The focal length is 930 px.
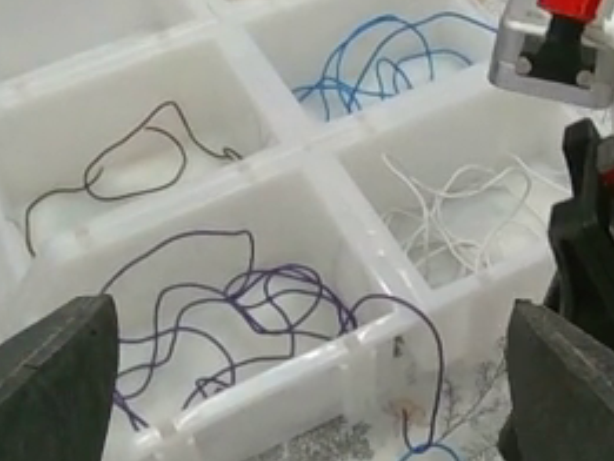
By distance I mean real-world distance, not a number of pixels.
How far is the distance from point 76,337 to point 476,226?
43.7 cm

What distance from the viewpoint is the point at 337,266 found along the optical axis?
18.71 inches

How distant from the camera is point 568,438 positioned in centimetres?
11.4

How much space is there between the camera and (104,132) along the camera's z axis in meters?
0.563

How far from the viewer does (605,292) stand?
29.7 cm

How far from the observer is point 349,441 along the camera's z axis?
0.470 meters

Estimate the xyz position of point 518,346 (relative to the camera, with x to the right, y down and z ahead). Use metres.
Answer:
(0.033, 0.018, 0.142)

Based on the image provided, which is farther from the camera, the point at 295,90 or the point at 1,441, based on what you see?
the point at 295,90

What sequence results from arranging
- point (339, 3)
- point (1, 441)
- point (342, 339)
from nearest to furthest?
point (1, 441) < point (342, 339) < point (339, 3)

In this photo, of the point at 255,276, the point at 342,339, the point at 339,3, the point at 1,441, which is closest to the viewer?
the point at 1,441

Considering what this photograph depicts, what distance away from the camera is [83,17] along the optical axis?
0.640 m

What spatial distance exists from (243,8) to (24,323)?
0.757 ft

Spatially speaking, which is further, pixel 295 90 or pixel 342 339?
pixel 295 90

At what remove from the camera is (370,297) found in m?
0.448

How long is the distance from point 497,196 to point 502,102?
0.061m

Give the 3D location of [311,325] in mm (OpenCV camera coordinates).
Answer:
(3, 52, 504)

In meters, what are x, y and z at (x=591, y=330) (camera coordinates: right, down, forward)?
(0.096, 0.034, 0.311)

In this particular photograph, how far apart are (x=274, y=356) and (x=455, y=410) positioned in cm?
9.8

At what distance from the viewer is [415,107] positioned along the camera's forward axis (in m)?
0.506

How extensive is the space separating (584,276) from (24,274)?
0.308 meters

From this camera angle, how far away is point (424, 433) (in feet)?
1.543

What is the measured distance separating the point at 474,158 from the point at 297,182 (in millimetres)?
118

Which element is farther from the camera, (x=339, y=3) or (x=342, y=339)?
(x=339, y=3)
